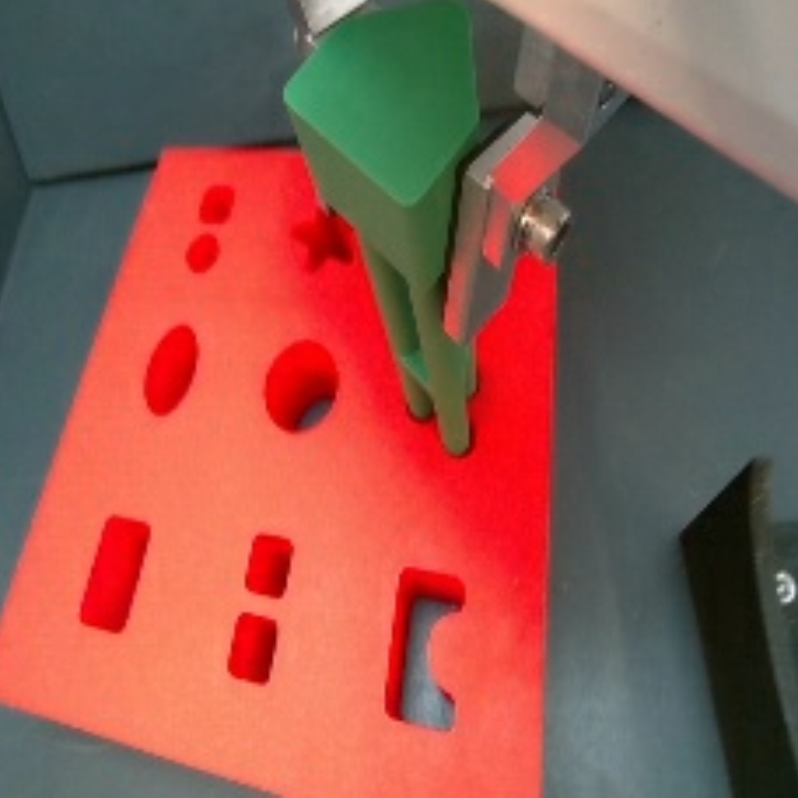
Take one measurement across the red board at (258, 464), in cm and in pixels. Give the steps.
Physical size ~ 22.7 cm
Edges: (76, 404), (544, 560)
Size in the image = sqrt((544 - 76)**2 + (560 - 404)**2) = 493 px
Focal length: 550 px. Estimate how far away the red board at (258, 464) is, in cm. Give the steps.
Depth = focal length * physical size / size in the image = 550 * 22.7 / 493 = 25.3 cm
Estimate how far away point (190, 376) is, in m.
0.304
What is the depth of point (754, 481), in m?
0.190
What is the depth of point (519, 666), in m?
0.200
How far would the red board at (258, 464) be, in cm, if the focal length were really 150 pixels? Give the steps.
Depth = focal length * physical size / size in the image = 150 * 22.7 / 493 = 6.9 cm
